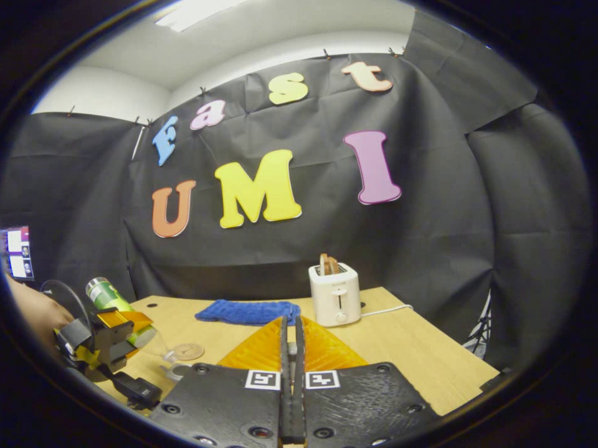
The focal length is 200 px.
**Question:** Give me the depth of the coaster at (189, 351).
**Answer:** 33.5 cm

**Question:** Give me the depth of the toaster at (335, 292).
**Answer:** 44.8 cm

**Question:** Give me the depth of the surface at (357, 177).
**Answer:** 65.0 cm

